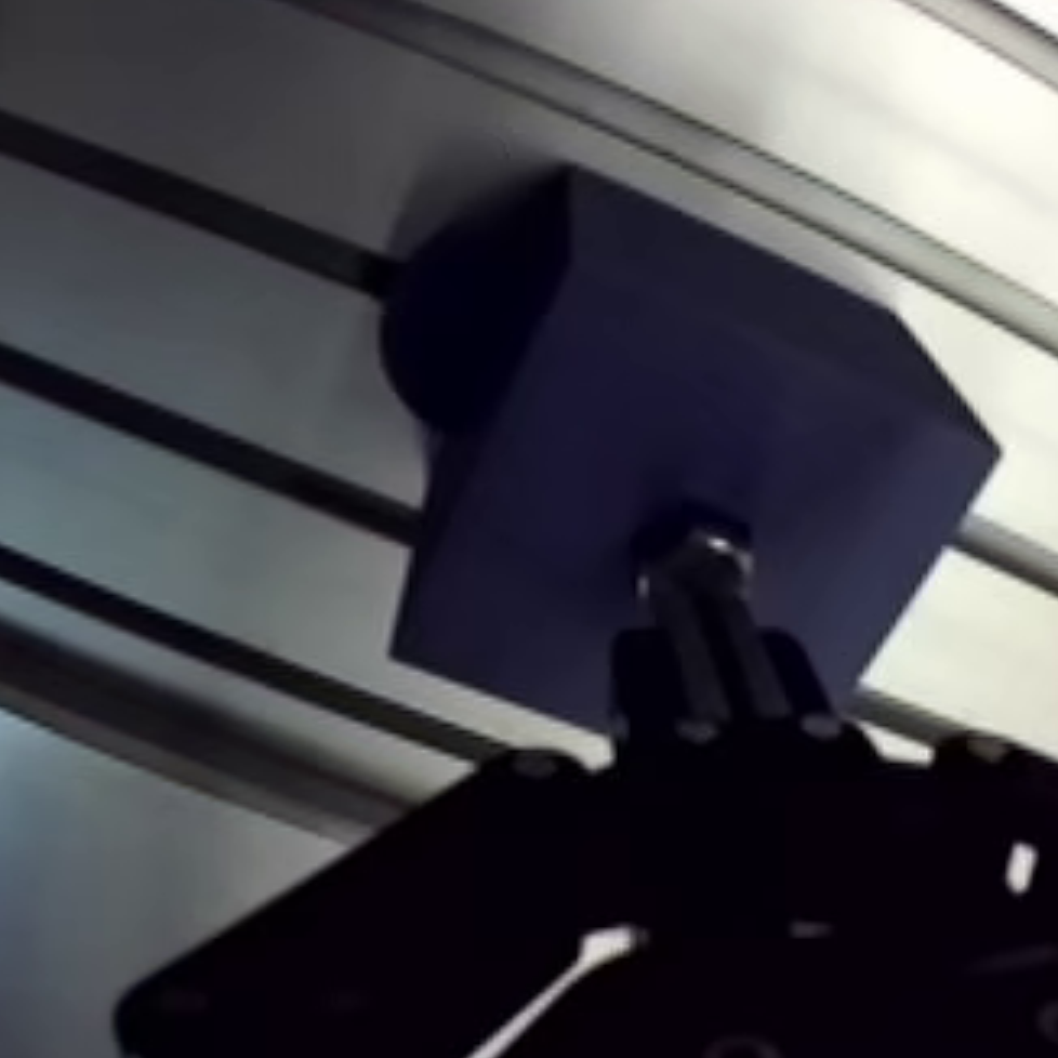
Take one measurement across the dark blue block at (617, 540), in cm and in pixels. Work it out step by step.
Physical size ~ 9.0 cm
Endpoints: (541, 708), (751, 247)
Size in pixels = sqrt((751 - 541)**2 + (708 - 247)**2) = 507 px
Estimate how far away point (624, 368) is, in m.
0.180
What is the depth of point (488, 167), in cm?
23.6
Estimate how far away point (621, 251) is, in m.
0.187
